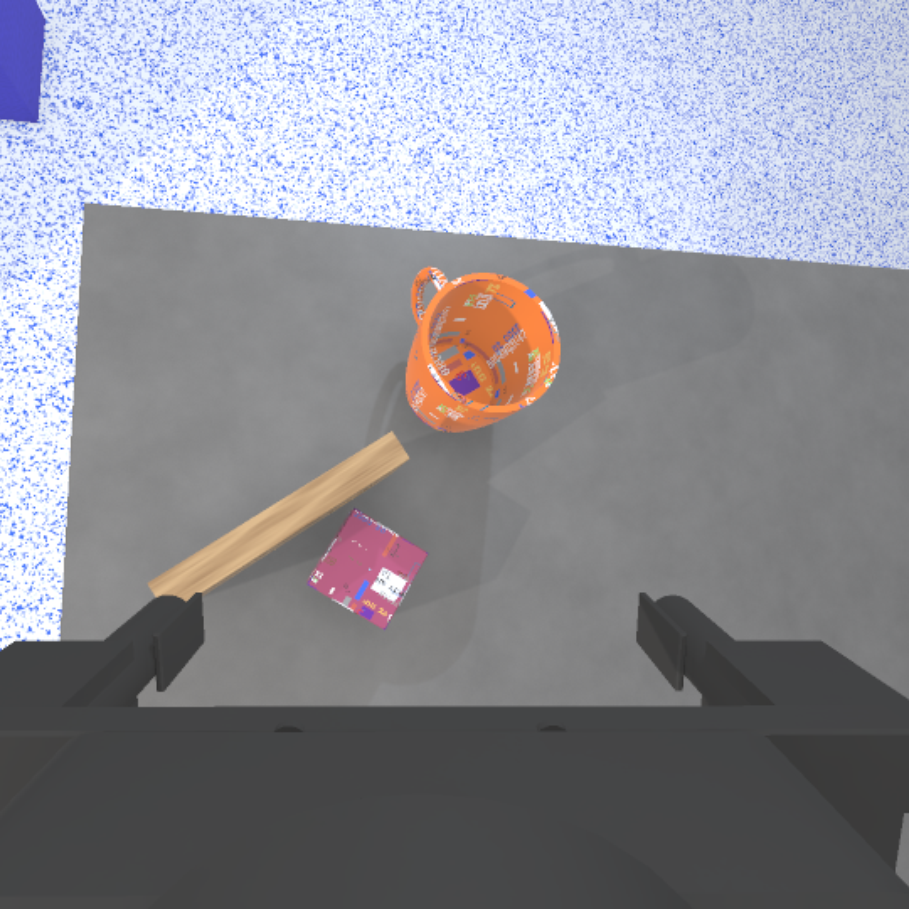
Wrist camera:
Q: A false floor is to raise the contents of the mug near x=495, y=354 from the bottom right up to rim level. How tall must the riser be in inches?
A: around 4 inches
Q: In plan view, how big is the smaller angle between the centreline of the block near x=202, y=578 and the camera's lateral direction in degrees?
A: around 35 deg
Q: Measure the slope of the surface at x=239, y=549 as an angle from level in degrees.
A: around 0 deg
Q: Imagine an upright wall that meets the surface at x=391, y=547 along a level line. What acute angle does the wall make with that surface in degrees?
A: around 90 deg
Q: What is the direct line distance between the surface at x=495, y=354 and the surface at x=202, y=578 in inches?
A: around 11 inches
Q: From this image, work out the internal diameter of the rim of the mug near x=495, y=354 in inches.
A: around 4 inches
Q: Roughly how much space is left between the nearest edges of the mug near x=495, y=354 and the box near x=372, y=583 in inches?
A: around 4 inches
